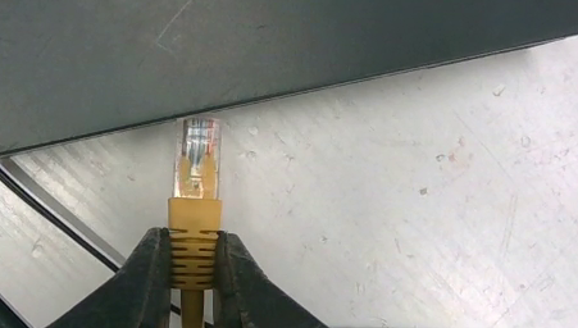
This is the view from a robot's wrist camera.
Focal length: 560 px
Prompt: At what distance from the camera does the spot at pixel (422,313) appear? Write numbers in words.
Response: Seventeen centimetres.

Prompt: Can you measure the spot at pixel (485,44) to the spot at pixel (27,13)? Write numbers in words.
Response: Eleven centimetres.

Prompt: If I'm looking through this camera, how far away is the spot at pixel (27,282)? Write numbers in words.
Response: Fifteen centimetres.

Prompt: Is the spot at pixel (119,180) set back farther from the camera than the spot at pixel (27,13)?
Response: Yep.

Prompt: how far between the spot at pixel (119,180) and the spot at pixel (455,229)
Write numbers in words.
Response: Ten centimetres.

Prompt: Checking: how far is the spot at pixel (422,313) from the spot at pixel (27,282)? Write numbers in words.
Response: Twelve centimetres.

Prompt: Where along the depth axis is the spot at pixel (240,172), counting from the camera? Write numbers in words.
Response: Sixteen centimetres.

